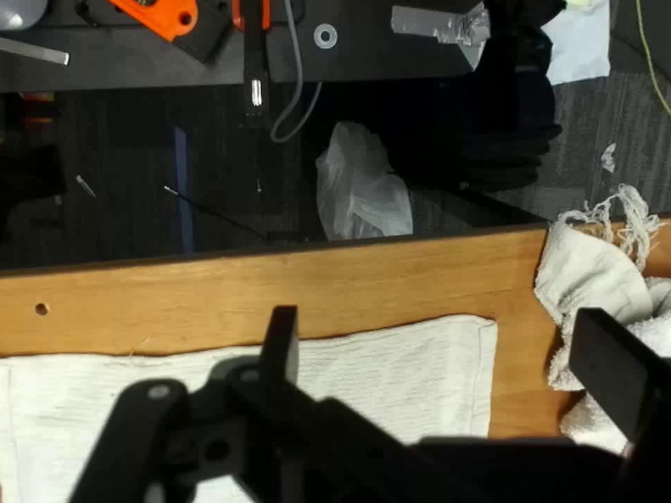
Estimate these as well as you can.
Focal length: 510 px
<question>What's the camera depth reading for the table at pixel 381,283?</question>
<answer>0.397 m.</answer>
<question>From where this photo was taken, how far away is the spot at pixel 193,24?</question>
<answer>0.377 m.</answer>
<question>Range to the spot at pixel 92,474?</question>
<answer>0.086 m.</answer>
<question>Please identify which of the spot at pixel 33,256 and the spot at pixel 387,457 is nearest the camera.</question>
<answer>The spot at pixel 387,457.</answer>
